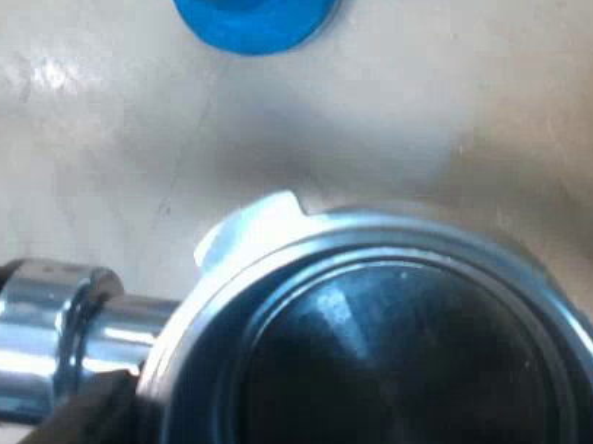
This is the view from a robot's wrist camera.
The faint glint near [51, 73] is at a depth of 0.279 m.
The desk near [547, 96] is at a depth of 0.236 m.
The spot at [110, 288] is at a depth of 0.146 m.
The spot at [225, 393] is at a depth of 0.116 m.
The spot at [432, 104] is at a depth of 0.245 m.
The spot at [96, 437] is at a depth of 0.093 m.
